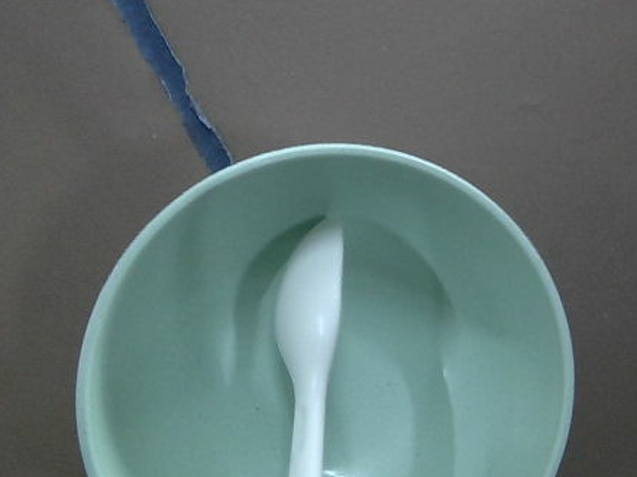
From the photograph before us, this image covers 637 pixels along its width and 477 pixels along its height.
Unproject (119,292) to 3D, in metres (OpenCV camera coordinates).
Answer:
(-0.051, 0.014, 0.175)

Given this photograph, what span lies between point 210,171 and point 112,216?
0.117ft

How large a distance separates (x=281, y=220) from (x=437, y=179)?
0.171 ft

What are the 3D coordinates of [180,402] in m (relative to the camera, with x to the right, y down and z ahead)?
(-0.043, 0.051, 0.210)

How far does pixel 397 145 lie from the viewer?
0.775 ft

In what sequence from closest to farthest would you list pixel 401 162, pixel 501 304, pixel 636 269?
pixel 401 162, pixel 501 304, pixel 636 269

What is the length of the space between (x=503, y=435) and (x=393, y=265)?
6.5 centimetres

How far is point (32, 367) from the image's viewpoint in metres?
0.227

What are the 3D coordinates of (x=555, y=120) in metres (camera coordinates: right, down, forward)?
(0.086, -0.043, 0.242)

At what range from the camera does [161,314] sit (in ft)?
0.647

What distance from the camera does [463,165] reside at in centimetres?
23.9

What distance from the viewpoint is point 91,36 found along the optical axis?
0.225 metres

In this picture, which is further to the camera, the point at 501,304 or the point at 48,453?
the point at 48,453

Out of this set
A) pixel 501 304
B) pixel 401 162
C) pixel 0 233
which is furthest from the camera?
pixel 0 233

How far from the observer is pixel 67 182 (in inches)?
8.89

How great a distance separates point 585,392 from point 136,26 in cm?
20.5

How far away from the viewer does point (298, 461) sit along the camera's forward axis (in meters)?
0.192

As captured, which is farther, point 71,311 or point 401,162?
point 71,311

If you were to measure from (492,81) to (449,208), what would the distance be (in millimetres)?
71

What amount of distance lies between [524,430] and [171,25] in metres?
0.173

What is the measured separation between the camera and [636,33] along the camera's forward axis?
243 millimetres

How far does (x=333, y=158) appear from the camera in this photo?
0.598 ft
